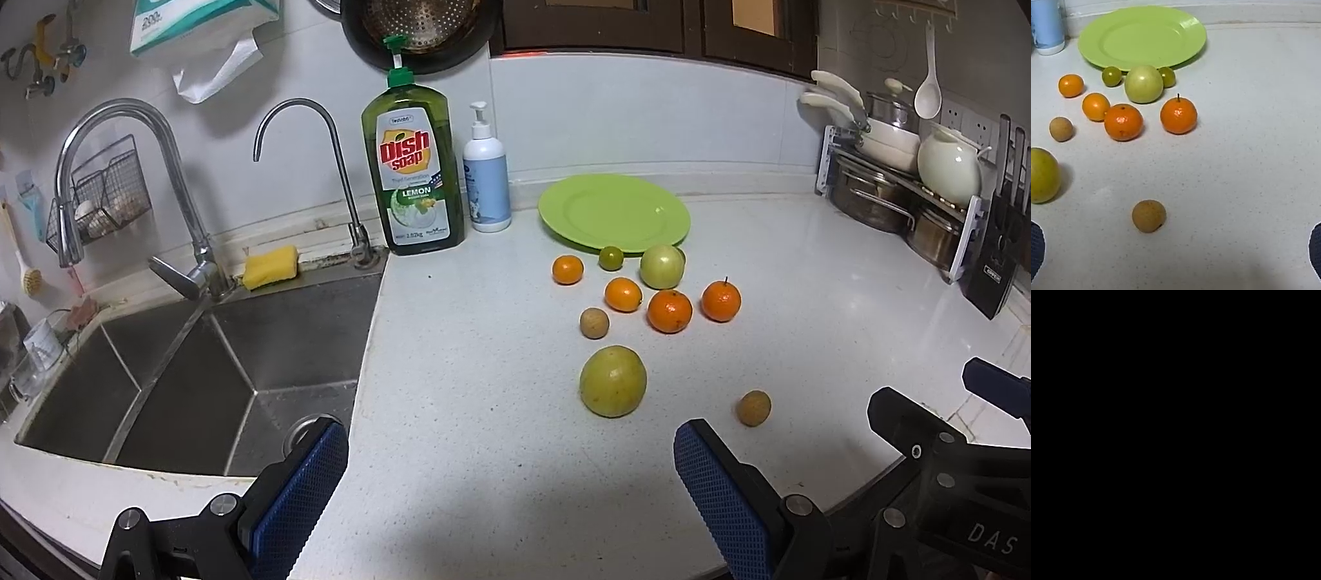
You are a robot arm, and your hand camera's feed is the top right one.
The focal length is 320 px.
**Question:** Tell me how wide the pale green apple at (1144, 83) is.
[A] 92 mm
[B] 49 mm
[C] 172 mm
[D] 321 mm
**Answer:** B

